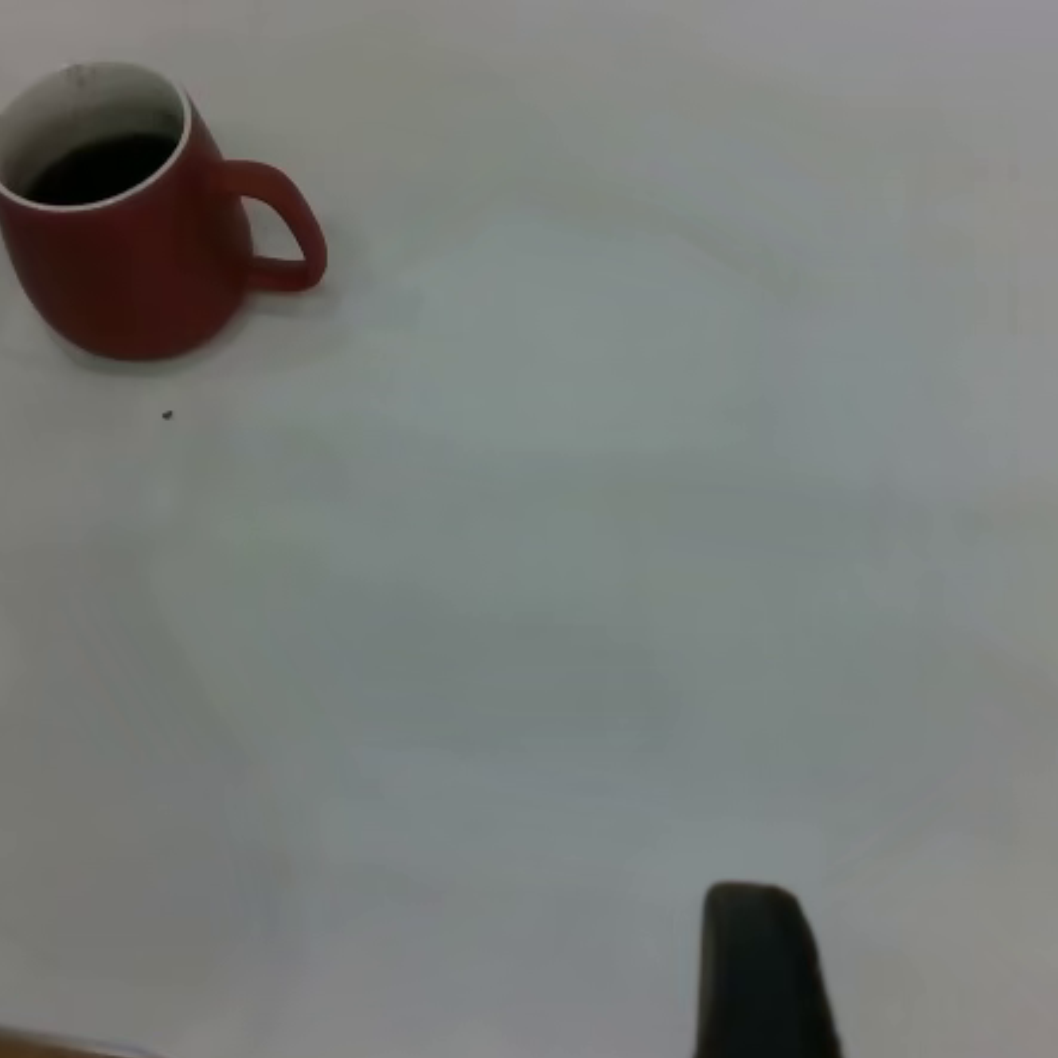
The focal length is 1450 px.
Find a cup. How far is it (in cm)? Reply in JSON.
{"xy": [122, 237], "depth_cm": 53.8}
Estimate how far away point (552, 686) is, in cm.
52.6
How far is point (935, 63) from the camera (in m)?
0.681
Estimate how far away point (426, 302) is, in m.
0.619
